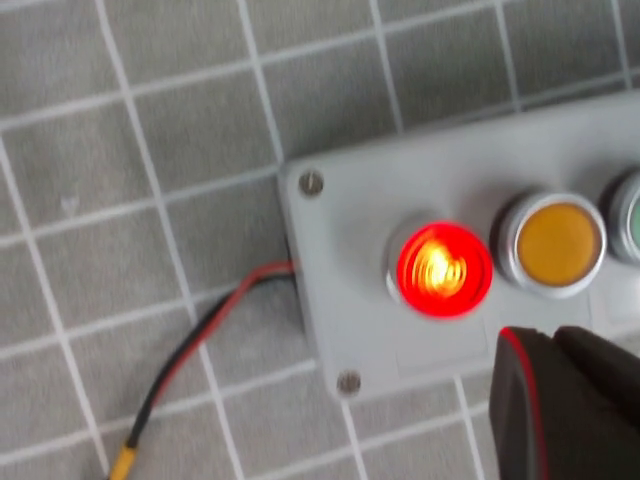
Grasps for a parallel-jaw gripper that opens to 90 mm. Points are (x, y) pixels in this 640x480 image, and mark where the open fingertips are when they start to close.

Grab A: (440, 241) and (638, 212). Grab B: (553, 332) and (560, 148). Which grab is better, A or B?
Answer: B

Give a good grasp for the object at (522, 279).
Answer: [[517, 328], [567, 154]]

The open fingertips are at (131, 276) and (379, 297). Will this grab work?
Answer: No

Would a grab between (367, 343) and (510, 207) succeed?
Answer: Yes

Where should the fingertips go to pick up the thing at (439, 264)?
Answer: [[393, 341], [472, 188]]

